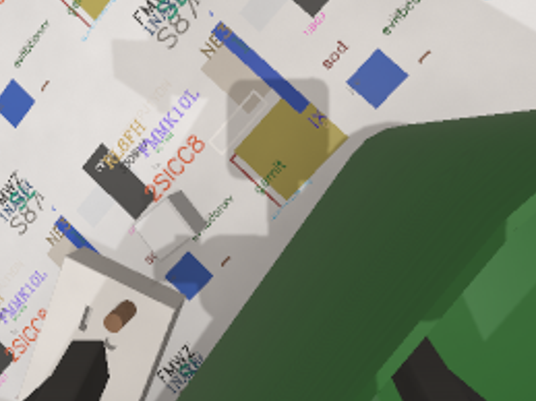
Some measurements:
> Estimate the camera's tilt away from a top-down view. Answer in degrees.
12
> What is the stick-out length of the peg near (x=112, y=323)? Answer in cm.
1.6
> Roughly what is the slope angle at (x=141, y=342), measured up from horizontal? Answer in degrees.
0
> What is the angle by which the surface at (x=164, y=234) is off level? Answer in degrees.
0
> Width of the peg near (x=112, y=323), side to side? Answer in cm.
1.0
